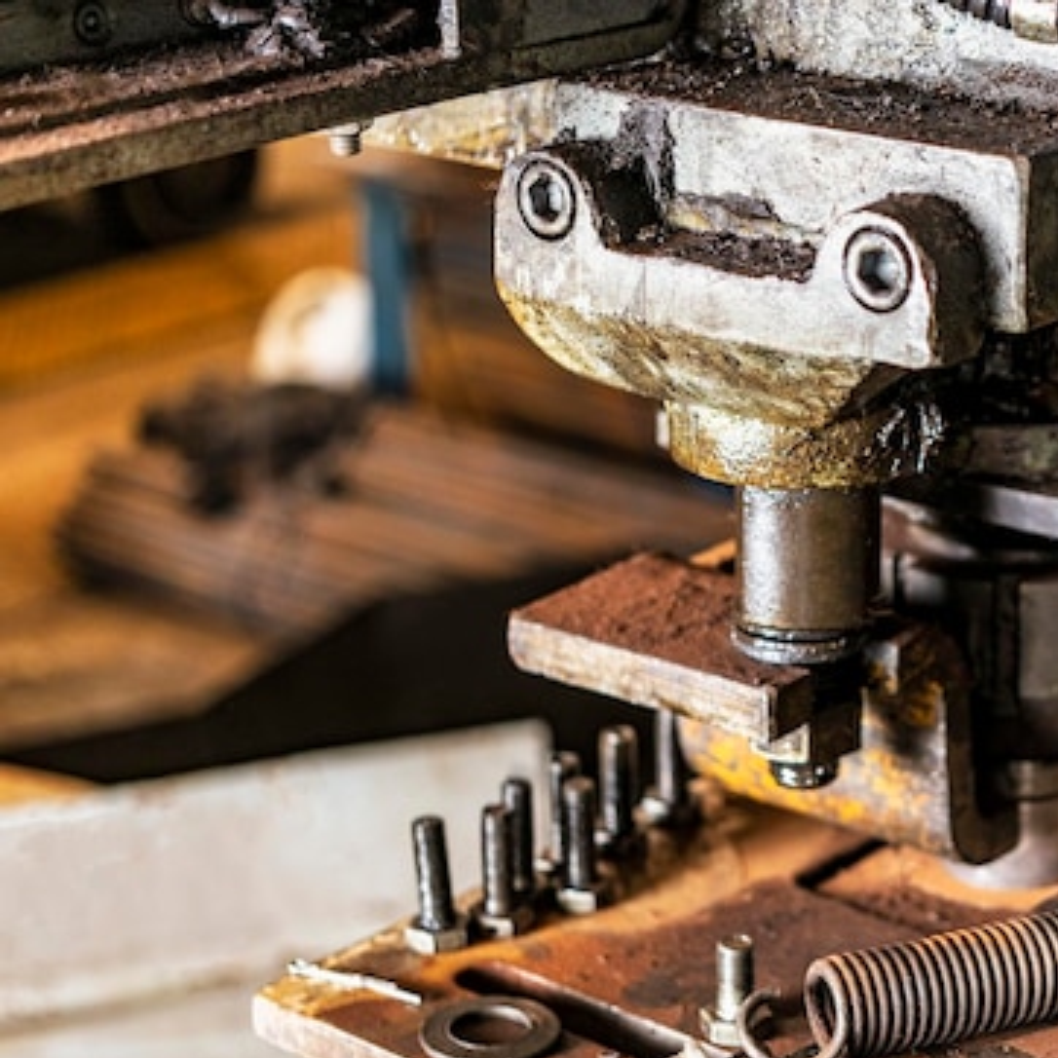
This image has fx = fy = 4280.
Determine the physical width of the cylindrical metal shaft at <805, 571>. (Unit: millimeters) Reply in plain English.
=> From the image, the width of the cylindrical metal shaft at <805, 571> is estimated at 39 millimeters.
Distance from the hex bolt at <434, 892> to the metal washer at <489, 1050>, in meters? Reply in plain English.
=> The estimated distance from the hex bolt at <434, 892> to the metal washer at <489, 1050> is 0.082 meters.
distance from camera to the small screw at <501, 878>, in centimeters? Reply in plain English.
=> The depth of the small screw at <501, 878> is 128.5 centimeters.
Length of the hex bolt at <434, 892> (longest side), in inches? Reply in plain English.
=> The estimated length of the hex bolt at <434, 892> is 1.6 inches.
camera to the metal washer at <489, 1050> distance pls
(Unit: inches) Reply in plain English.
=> The camera sees the metal washer at <489, 1050> at a depth of 47.7 inches.
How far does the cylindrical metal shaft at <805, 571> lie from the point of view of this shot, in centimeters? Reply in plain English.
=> From the lens, the cylindrical metal shaft at <805, 571> is about 118.9 centimeters away.
